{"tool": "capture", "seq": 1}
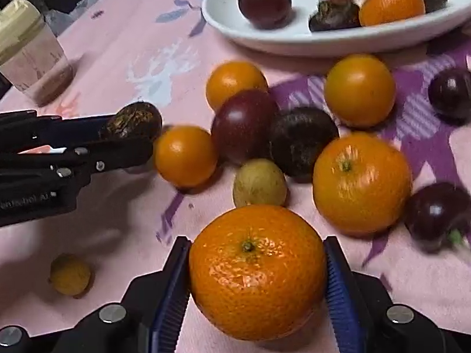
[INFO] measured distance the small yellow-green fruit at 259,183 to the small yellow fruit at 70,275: 115 millimeters.
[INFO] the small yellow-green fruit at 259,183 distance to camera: 159 millimeters.
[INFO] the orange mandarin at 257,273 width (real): 42 millimeters.
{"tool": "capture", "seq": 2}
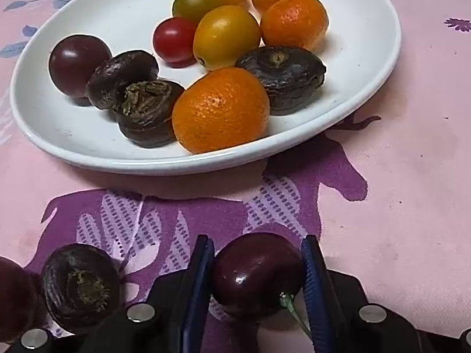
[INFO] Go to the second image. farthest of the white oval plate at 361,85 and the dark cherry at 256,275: The white oval plate.
